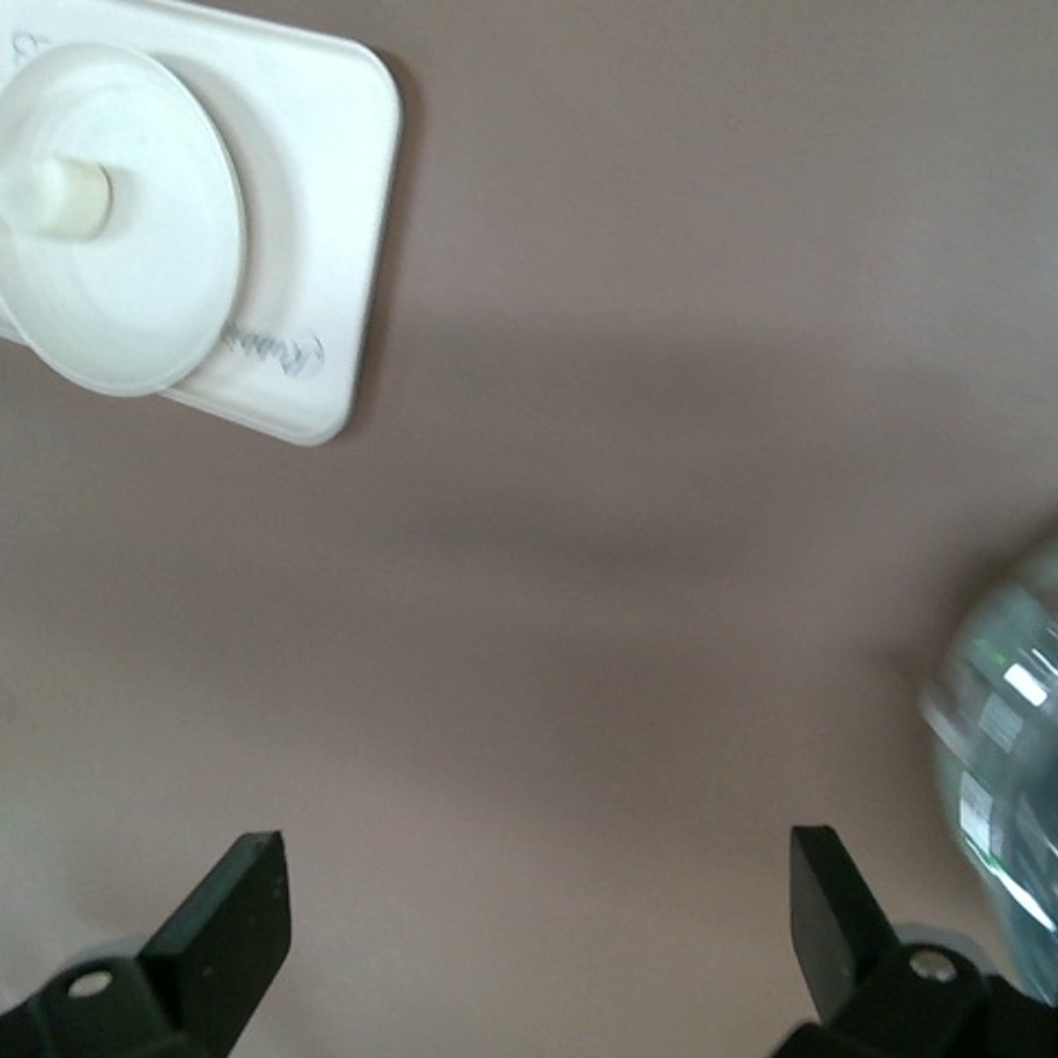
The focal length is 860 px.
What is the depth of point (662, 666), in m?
0.483
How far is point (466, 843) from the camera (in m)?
0.556
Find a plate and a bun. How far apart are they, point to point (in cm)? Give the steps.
Plate: pixel (153, 276), depth ≈ 52.4 cm
Bun: pixel (49, 197), depth ≈ 48.7 cm
Offset across the image ≈ 5.3 cm
Depth offset = 52.4 - 48.7 = 3.7 cm
Straight-line distance = √(offset across the image² + depth offset²) = √(5.3² + 3.7²) = 6.5 cm
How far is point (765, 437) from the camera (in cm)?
43.4
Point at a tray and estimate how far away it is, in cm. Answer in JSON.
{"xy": [333, 243], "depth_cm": 48.0}
